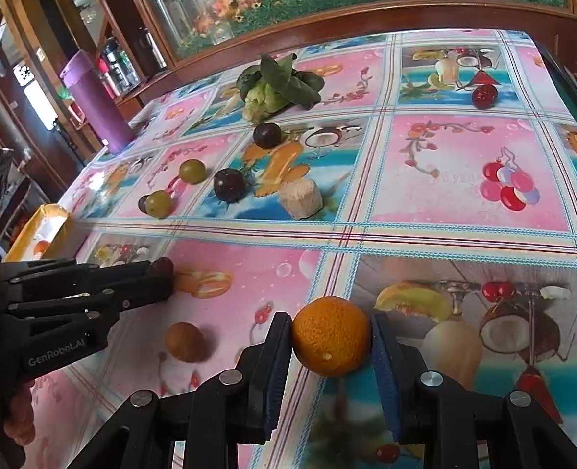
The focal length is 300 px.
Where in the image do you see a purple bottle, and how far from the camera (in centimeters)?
[94, 102], 43.5 centimeters

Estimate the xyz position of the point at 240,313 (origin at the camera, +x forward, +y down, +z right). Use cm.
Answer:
(16.3, 4.4, -2.8)

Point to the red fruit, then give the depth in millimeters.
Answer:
(164,265), 195 millimeters

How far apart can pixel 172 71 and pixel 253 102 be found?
4.412 feet

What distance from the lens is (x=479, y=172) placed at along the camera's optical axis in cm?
16.3

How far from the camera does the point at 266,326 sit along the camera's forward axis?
0.15m

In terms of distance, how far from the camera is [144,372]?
160 mm

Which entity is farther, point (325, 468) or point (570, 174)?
point (570, 174)

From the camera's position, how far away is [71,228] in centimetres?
29.0

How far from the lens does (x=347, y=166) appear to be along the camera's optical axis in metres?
0.21

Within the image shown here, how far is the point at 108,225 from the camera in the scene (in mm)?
307

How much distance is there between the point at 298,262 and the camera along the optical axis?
0.17 metres

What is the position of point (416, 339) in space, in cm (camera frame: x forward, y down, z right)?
(11.8, 4.6, 5.5)

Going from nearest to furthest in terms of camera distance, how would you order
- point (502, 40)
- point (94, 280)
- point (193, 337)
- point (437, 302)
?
1. point (437, 302)
2. point (193, 337)
3. point (94, 280)
4. point (502, 40)

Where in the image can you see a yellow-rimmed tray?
(43, 230)

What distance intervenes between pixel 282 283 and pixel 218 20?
1.39 metres

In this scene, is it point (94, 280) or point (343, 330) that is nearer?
point (343, 330)

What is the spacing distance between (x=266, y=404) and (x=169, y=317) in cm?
13.4

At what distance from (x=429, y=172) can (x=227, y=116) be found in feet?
0.93

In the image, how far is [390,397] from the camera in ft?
0.23
